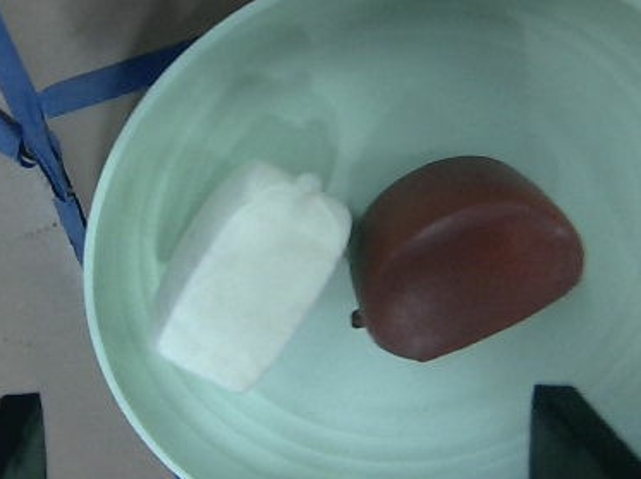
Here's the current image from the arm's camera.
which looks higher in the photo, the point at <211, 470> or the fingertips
The fingertips are higher in the photo.
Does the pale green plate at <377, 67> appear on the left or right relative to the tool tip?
Right, no doubt.
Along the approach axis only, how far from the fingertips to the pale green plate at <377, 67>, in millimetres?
77 millimetres in the pointing direction.
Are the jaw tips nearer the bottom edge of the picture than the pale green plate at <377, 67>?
Yes.
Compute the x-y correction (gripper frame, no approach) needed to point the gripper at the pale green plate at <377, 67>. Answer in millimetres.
You'd move 32 millimetres to the right and 66 millimetres up.
